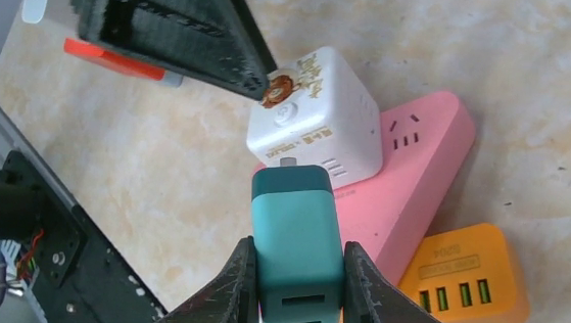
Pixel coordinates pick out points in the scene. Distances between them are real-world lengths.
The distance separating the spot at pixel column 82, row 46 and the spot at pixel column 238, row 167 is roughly 16 cm.
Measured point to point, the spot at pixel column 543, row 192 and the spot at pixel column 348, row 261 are 17 cm apart.
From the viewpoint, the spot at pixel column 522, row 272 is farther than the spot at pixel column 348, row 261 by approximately 11 cm.
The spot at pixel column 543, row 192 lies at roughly 24 cm from the camera.
